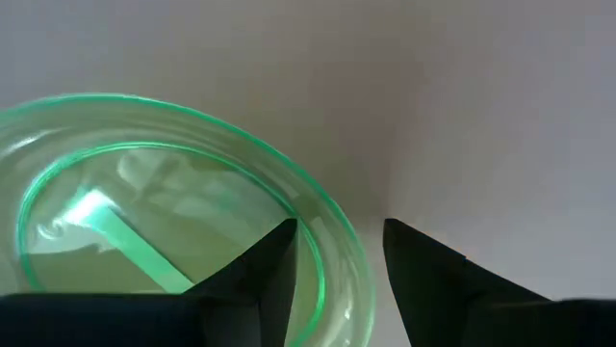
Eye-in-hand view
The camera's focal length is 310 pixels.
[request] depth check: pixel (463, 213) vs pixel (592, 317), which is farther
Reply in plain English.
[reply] When pixel (463, 213) and pixel (592, 317) are compared by camera distance, the farther is pixel (463, 213).
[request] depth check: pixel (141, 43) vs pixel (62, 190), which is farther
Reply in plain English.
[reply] When pixel (141, 43) and pixel (62, 190) are compared by camera distance, the farther is pixel (62, 190).
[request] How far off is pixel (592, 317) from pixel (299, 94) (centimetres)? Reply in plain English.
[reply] Taking depth into account, pixel (299, 94) and pixel (592, 317) are 8.1cm apart.
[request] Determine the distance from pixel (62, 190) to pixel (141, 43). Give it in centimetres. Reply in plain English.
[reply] The distance of pixel (62, 190) from pixel (141, 43) is about 6.2cm.
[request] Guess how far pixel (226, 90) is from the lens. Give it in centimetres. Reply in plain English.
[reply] From the lens, pixel (226, 90) is about 9.5cm away.
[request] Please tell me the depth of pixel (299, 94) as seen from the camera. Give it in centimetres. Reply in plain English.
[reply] Looking through the camera, pixel (299, 94) is about 9.6cm away.
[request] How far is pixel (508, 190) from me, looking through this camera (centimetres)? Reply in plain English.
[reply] Pixel (508, 190) is at a depth of 11.1cm.
